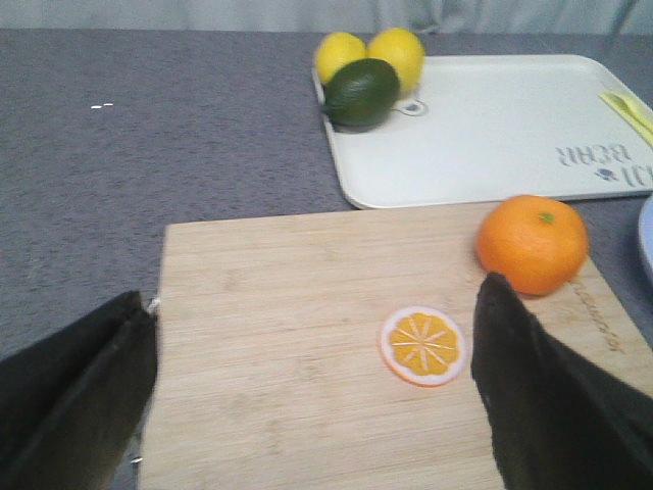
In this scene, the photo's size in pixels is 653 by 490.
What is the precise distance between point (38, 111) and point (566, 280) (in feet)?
1.662

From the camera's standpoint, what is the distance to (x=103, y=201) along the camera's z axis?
0.425 metres

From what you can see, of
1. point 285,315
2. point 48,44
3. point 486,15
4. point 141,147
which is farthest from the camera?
point 486,15

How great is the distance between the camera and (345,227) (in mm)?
402

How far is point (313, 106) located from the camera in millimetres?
552

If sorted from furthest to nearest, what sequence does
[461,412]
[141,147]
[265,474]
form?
[141,147] → [461,412] → [265,474]

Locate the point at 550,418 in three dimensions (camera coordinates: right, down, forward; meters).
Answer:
(0.036, 0.031, 0.081)

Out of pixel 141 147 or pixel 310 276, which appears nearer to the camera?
pixel 310 276

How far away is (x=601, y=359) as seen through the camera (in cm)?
33.3

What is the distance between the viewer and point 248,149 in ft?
1.604

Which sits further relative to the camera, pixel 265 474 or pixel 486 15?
pixel 486 15

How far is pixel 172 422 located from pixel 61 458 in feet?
0.765

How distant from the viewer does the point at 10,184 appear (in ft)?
1.416

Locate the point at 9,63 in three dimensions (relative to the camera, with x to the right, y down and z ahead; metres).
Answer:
(-0.358, -0.178, 0.567)

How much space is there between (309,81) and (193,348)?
372mm

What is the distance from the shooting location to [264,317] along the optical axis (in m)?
0.337

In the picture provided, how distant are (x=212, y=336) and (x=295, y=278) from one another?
0.072 meters

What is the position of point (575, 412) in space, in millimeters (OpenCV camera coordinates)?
(37, 28, 75)

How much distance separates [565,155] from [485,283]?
1.528 ft

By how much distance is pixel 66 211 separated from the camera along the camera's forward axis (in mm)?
414

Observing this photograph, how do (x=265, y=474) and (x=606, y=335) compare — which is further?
(x=606, y=335)

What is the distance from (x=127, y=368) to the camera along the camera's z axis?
0.297 feet

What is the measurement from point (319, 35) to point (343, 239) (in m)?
0.391
